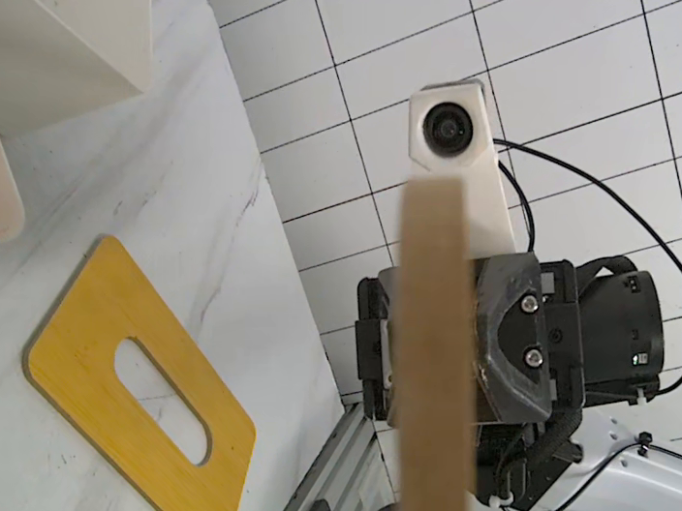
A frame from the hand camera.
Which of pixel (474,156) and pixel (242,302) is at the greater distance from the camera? pixel (242,302)
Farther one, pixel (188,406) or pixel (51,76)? pixel (188,406)
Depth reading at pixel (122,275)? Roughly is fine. about 0.47 meters
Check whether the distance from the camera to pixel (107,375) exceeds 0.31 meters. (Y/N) Y
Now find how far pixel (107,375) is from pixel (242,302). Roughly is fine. about 0.21 meters
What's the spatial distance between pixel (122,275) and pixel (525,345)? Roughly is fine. about 0.30 meters
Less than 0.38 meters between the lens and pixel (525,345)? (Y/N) Y
